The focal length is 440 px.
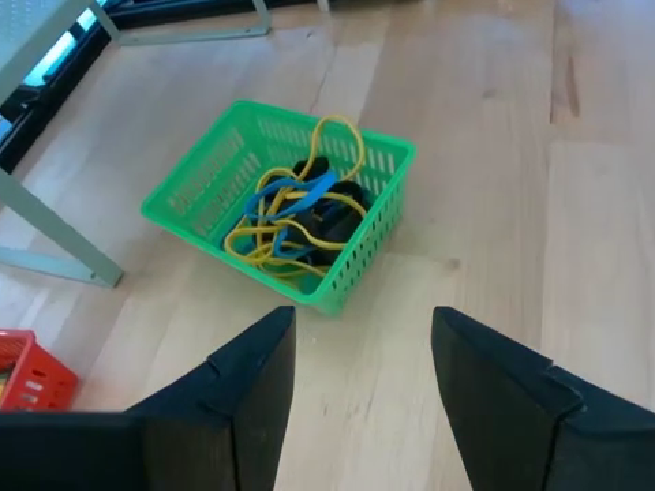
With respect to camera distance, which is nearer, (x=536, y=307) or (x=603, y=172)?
(x=536, y=307)

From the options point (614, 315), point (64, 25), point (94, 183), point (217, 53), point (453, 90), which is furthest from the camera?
point (217, 53)

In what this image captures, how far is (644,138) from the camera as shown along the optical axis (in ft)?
0.939

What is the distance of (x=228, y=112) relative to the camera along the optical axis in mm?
324

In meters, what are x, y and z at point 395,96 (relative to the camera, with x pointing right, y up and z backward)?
(0.057, 0.126, -0.373)

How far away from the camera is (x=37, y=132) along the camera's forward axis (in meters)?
0.507

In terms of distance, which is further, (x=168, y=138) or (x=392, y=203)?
(x=168, y=138)

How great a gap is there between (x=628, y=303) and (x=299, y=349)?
0.185 metres

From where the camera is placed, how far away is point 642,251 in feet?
0.814

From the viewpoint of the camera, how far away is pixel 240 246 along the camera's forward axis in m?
0.301

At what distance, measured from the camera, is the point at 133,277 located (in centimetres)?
34.6

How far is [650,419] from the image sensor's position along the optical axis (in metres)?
0.057

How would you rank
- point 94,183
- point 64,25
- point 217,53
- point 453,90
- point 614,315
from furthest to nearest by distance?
point 217,53
point 94,183
point 453,90
point 64,25
point 614,315

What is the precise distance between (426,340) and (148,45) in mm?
506

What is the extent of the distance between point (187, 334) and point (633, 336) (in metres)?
0.266

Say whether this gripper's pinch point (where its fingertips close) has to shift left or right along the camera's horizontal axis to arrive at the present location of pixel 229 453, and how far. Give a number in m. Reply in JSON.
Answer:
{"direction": "left", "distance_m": 0.021}

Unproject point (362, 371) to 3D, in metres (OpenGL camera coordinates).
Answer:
(0.020, -0.073, -0.256)

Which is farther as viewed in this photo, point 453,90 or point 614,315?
point 453,90

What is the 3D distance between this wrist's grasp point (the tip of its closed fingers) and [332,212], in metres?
0.173

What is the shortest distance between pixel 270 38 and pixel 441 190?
286 mm

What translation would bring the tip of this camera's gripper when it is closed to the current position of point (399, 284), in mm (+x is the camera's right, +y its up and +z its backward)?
(36, -4, -170)

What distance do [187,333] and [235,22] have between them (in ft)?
1.260

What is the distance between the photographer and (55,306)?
35.3 centimetres

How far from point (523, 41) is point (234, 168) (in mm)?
259

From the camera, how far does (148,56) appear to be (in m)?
0.532

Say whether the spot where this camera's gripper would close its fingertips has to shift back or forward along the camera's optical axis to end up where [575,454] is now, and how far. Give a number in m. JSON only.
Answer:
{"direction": "back", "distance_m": 0.055}

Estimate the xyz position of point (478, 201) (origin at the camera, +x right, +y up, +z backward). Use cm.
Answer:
(10.0, 2.9, -29.5)
